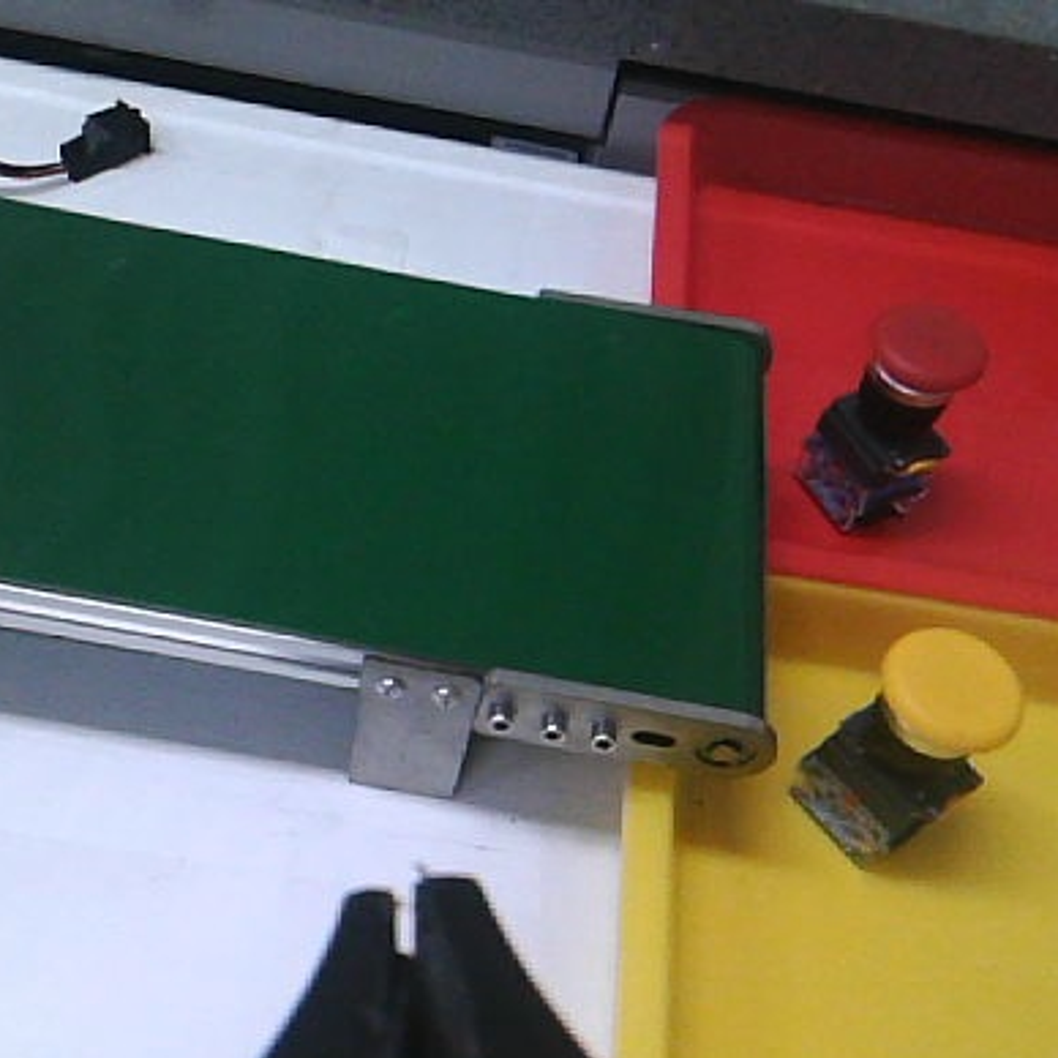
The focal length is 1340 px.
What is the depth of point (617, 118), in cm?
58.7
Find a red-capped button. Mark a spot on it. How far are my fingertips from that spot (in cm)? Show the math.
Where the fingertips would meet: pixel (434, 991), depth ≈ 11.7 cm
Red-capped button: pixel (933, 353), depth ≈ 43.3 cm
Ahead = object depth − fingertip depth = 43.3 − 11.7 = 31.6 cm
Right of the fingertips ≈ 16.8 cm
Down from the fingertips ≈ -11.8 cm
Distance = √(ahead² + right² + down²) = √(31.6² + 16.8² + (-11.8)²) = 37.7 cm
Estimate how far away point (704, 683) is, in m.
0.363
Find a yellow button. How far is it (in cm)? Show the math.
Pixel: (950, 693)
Edges: (884, 692), (1021, 692)
Size in the image = 1021 − 884 = 137 px
Physical size ≈ 3.6 cm
Depth = focal length × physical size / size in the image = 1340 × 3.6 / 137 = 35.2 cm
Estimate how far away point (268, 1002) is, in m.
0.375
